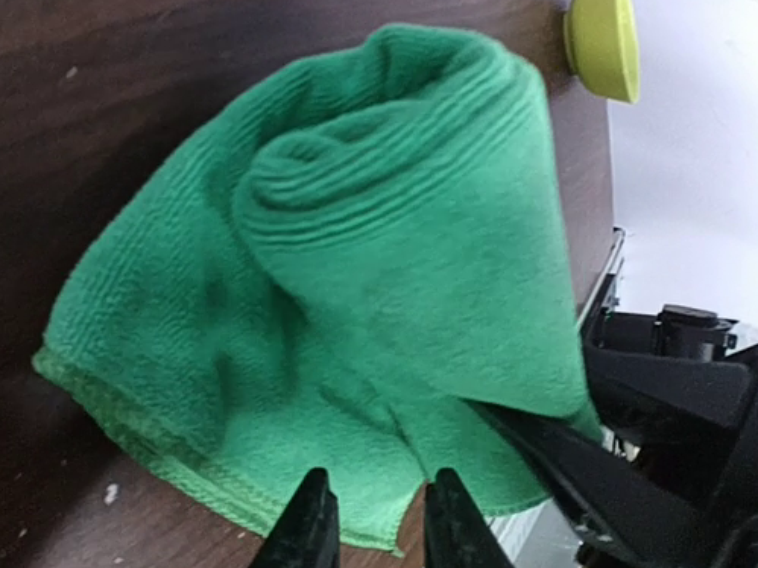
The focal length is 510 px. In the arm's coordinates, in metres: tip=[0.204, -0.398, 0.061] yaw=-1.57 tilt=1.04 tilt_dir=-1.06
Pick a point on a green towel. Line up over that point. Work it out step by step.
Green towel: at (339, 268)
Spot straight below the gripper: (263, 447)
Gap right in the picture ≈ -0.001 m
Gap up in the picture ≈ 0.045 m
Picture right, in the arm's axes = (cos(yaw), sin(yaw)) = (cos(-1.57), sin(-1.57)) = (0.001, -1.000)
Picture up, in the arm's axes = (-sin(yaw), cos(yaw)) = (1.000, 0.001)
Move = gap right * picture right + gap up * picture up = -0.001 * (0.001, -1.000) + 0.045 * (1.000, 0.001) = (0.045, 0.001) m
Target = tip + move = (0.204, -0.398) + (0.045, 0.001) = (0.249, -0.397) m
Length of the move = sqrt(0.045^2 + 0.001^2) = 0.045 m
Lined up to begin with (within 0.02 m)? 0.045 >= 0.02, so no
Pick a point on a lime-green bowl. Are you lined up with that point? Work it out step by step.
Lime-green bowl: at (599, 22)
Spot straight below the gripper: (263, 447)
Gap right in the picture ≈ 0.301 m
Gap up in the picture ≈ 0.212 m
Picture right, in the arm's axes = (cos(yaw), sin(yaw)) = (cos(-1.57), sin(-1.57)) = (0.001, -1.000)
Picture up, in the arm's axes = (-sin(yaw), cos(yaw)) = (1.000, 0.001)
Move = gap right * picture right + gap up * picture up = 0.301 * (0.001, -1.000) + 0.212 * (1.000, 0.001) = (0.212, -0.301) m
Target = tip + move = (0.204, -0.398) + (0.212, -0.301) = (0.416, -0.699) m
Length of the move = sqrt(0.212^2 + (-0.301)^2) = 0.368 m
Lined up (within 0.02 m)? 0.368 >= 0.02, so no
